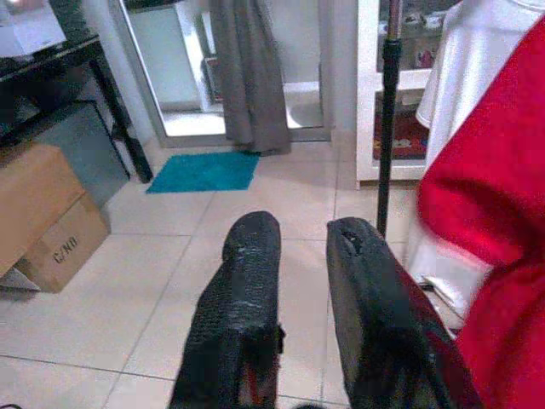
What's the depth of the spot at pixel (475, 14) in this frame?
Options: 57 cm | 84 cm
57 cm
What's the distance between the spot at pixel (258, 51) and the spot at pixel (47, 392)?
Options: 127 cm | 66 cm
127 cm
What's the range from the camera to the spot at pixel (418, 371)?
Options: 6 cm | 10 cm
6 cm
camera to the spot at pixel (258, 51) distance pls
Options: 191 cm | 131 cm | 89 cm | 61 cm
131 cm
Camera-to-spot at pixel (318, 388) range?
Options: 83 cm | 122 cm
83 cm
Is it the spot at pixel (47, 392) or the spot at pixel (67, 52) that's closer to the camera?
Options: the spot at pixel (47, 392) | the spot at pixel (67, 52)
the spot at pixel (47, 392)
Tell me the distance between the camera and the spot at pixel (1, 227).
Options: 204 cm | 100 cm
100 cm
